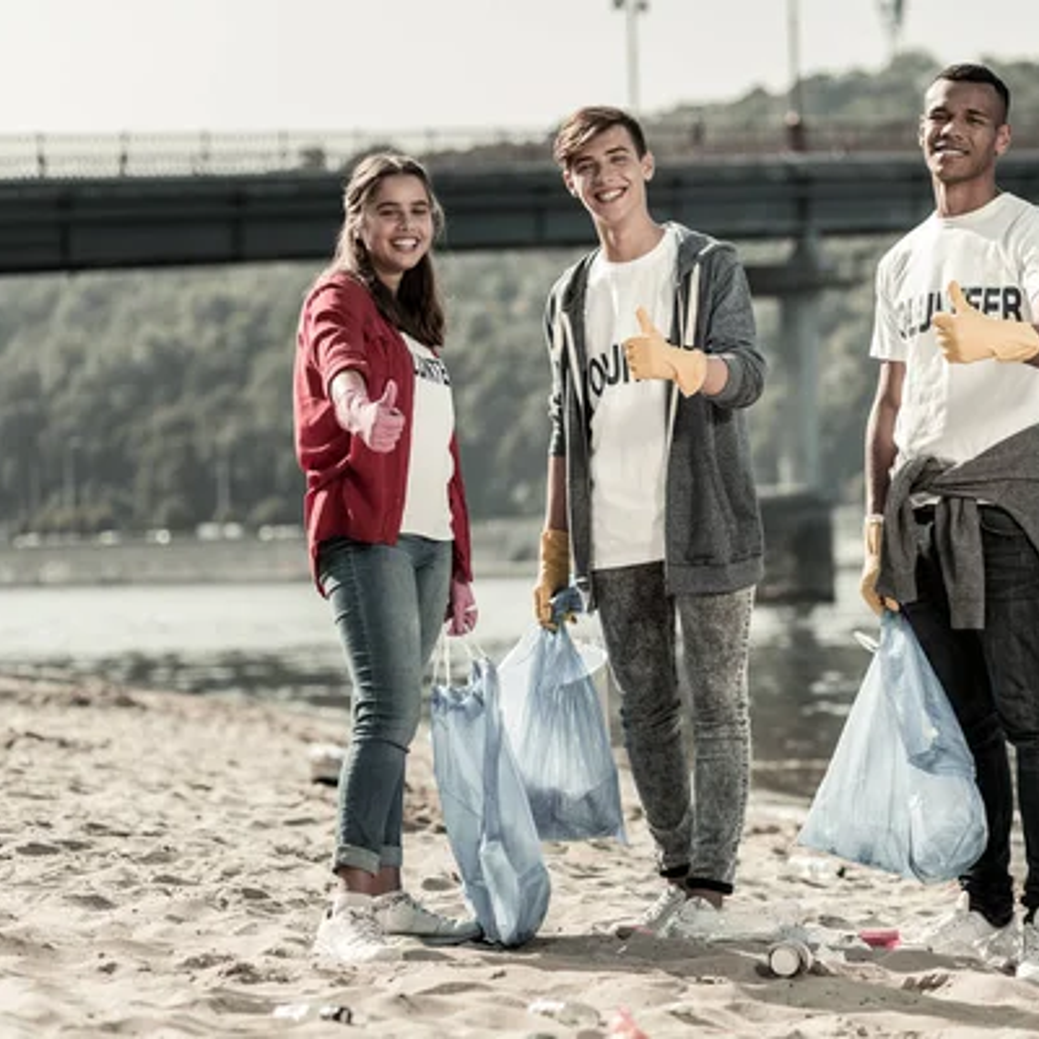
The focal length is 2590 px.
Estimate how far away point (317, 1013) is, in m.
5.72
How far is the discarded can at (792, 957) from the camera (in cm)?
637.1
